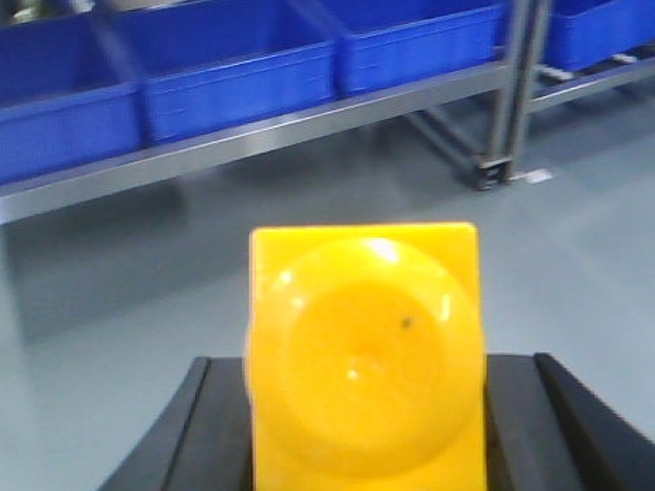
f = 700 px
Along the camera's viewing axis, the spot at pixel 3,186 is 1344 mm out.
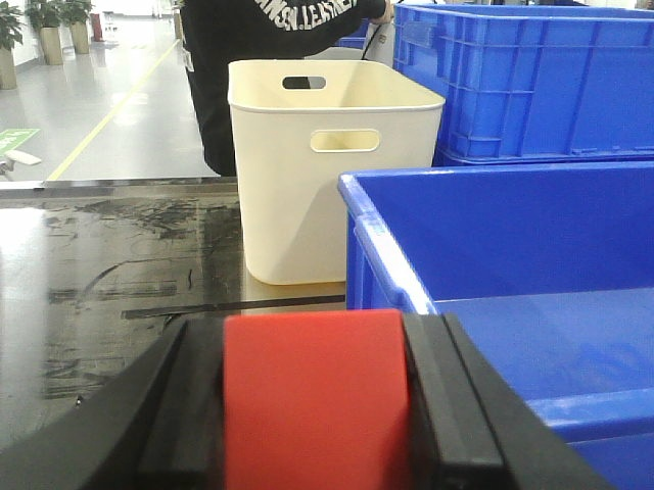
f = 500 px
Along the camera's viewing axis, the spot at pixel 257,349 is 93 mm out.
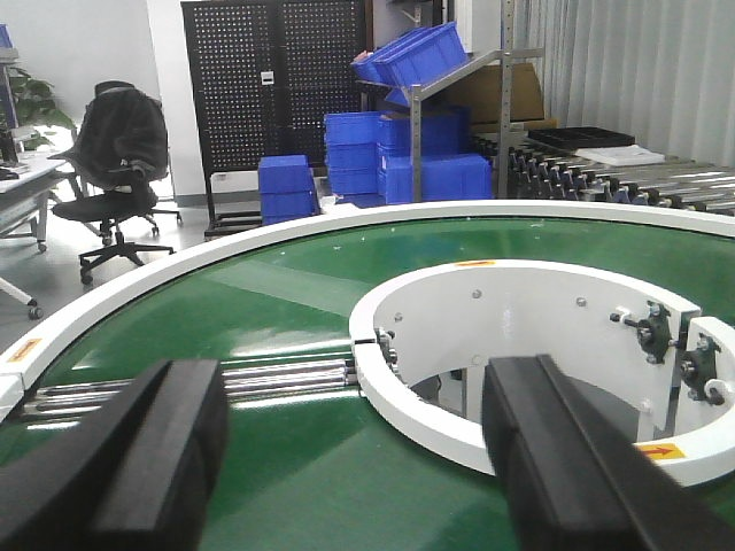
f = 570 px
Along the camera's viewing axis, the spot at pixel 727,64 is 2424 mm out.
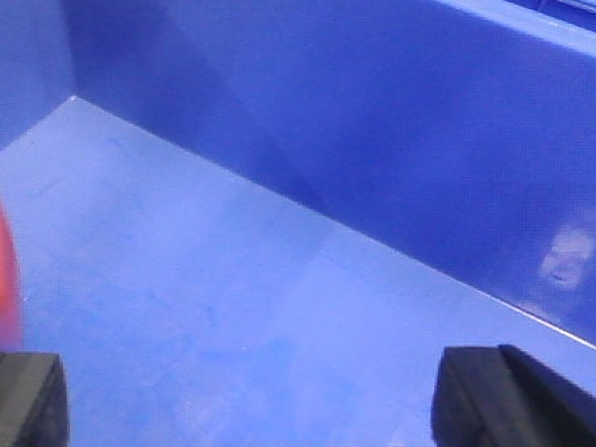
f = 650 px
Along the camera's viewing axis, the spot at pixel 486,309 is 408 mm out.
